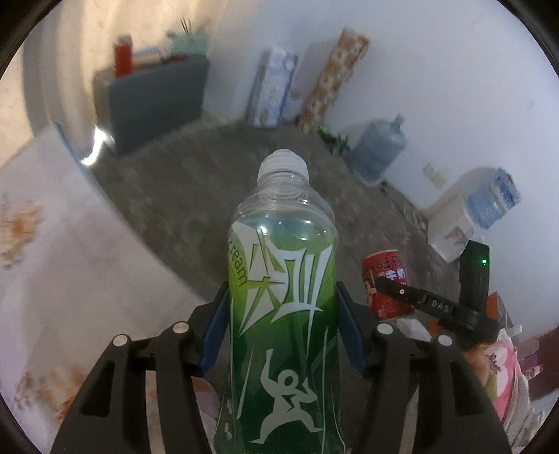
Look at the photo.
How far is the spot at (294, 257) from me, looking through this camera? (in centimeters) In camera coordinates, the spot at (294, 257) has a depth of 8.8 cm.
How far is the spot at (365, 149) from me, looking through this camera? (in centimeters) In camera coordinates, the spot at (365, 149) has a depth of 112.7 cm.
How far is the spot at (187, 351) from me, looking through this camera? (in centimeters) In camera coordinates, the spot at (187, 351) has a depth of 6.5 cm.
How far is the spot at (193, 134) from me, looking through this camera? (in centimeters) In camera coordinates, the spot at (193, 134) has a depth of 96.3 cm.
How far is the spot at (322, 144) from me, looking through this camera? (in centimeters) In camera coordinates, the spot at (322, 144) has a depth of 130.0 cm.
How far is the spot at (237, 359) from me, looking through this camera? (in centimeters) In camera coordinates, the spot at (237, 359) has a depth of 7.8 cm.
